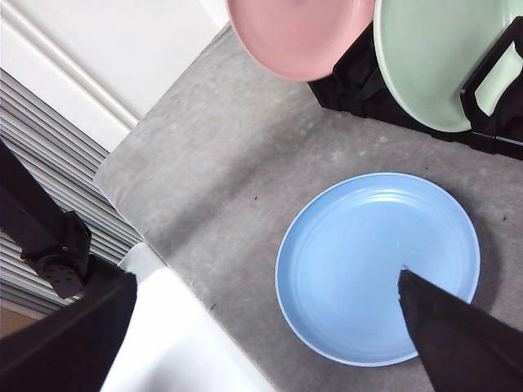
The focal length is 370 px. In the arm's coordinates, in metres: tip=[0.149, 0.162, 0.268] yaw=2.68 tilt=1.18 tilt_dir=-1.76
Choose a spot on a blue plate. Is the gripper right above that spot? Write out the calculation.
Blue plate: at (376, 265)
Where the gripper would land: below the image
Gap right in the image: about -0.021 m
Gap up in the image: about 0.136 m
Image right, in the arm's axes = (cos(yaw), sin(yaw)) = (cos(2.68), sin(2.68)) = (-0.895, 0.445)
Image up, in the arm's axes = (-sin(yaw), cos(yaw)) = (-0.445, -0.895)
Move = gap right * image right + gap up * image up = -0.021 * (-0.895, 0.445) + 0.136 * (-0.445, -0.895) = (-0.042, -0.131) m
New position = tip + move = (0.149, 0.162) + (-0.042, -0.131) = (0.107, 0.031) m
Distance to move = sqrt((-0.042)^2 + (-0.131)^2) = 0.138 m
Lined up (within 0.02 m)? 0.138 >= 0.02, so no
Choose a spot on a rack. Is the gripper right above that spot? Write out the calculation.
Rack: at (343, 91)
Where the gripper would land: below the image
Gap right in the image: about -0.003 m
Gap up in the image: about 0.375 m
Image right, in the arm's axes = (cos(yaw), sin(yaw)) = (cos(2.68), sin(2.68)) = (-0.895, 0.445)
Image up, in the arm's axes = (-sin(yaw), cos(yaw)) = (-0.445, -0.895)
Move = gap right * image right + gap up * image up = -0.003 * (-0.895, 0.445) + 0.375 * (-0.445, -0.895) = (-0.164, -0.337) m
New position = tip + move = (0.149, 0.162) + (-0.164, -0.337) = (-0.015, -0.175) m
Distance to move = sqrt((-0.164)^2 + (-0.337)^2) = 0.375 m
Lined up (within 0.02 m)? 0.375 >= 0.02, so no
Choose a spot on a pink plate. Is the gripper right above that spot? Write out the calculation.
Pink plate: at (298, 33)
Where the gripper would land: below the image
Gap right in the image: about -0.027 m
Gap up in the image: about 0.428 m
Image right, in the arm's axes = (cos(yaw), sin(yaw)) = (cos(2.68), sin(2.68)) = (-0.895, 0.445)
Image up, in the arm's axes = (-sin(yaw), cos(yaw)) = (-0.445, -0.895)
Move = gap right * image right + gap up * image up = -0.027 * (-0.895, 0.445) + 0.428 * (-0.445, -0.895) = (-0.166, -0.395) m
New position = tip + move = (0.149, 0.162) + (-0.166, -0.395) = (-0.017, -0.233) m
Distance to move = sqrt((-0.166)^2 + (-0.395)^2) = 0.428 m
Lined up (within 0.02 m)? 0.428 >= 0.02, so no
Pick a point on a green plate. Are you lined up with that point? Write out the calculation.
Green plate: at (433, 57)
Where the gripper would land: below the image
Gap right in the image: about 0.099 m
Gap up in the image: about 0.290 m
Image right, in the arm's axes = (cos(yaw), sin(yaw)) = (cos(2.68), sin(2.68)) = (-0.895, 0.445)
Image up, in the arm's axes = (-sin(yaw), cos(yaw)) = (-0.445, -0.895)
Move = gap right * image right + gap up * image up = 0.099 * (-0.895, 0.445) + 0.290 * (-0.445, -0.895) = (-0.218, -0.215) m
New position = tip + move = (0.149, 0.162) + (-0.218, -0.215) = (-0.069, -0.053) m
Distance to move = sqrt((-0.218)^2 + (-0.215)^2) = 0.306 m
Lined up (within 0.02 m)? 0.306 >= 0.02, so no
